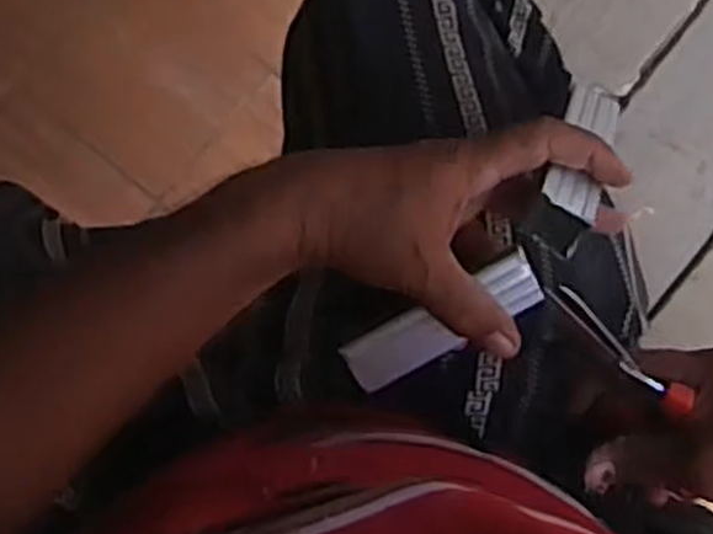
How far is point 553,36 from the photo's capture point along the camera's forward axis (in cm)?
66.9

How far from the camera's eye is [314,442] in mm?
477

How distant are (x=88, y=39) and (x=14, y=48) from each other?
152mm

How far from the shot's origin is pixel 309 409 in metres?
0.522

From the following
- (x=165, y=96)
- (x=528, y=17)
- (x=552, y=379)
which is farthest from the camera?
(x=165, y=96)

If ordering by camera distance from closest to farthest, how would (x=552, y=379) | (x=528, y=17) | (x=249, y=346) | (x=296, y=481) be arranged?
1. (x=296, y=481)
2. (x=552, y=379)
3. (x=249, y=346)
4. (x=528, y=17)

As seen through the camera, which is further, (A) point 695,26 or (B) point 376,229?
(A) point 695,26

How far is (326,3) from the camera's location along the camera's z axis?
62.3 cm

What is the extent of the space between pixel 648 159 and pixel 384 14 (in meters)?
0.232

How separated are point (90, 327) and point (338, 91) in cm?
22.4

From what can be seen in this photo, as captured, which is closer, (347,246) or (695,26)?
(347,246)

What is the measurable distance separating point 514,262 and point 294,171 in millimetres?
117

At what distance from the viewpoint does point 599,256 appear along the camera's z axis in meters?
0.564

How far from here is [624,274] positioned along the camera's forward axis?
0.566 meters

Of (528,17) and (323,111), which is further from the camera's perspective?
(528,17)

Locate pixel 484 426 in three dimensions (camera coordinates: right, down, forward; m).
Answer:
(0.072, 0.089, 0.524)

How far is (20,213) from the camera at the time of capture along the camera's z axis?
0.791 meters

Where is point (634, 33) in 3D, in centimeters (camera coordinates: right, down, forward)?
(20.0, -16.7, 67.9)

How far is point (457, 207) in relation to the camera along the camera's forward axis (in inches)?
18.30

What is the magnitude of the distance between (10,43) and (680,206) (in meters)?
1.789

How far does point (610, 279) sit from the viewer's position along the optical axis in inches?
22.15

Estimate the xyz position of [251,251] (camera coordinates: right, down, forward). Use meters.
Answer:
(-0.049, -0.007, 0.461)

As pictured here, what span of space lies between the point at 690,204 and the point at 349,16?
0.283m
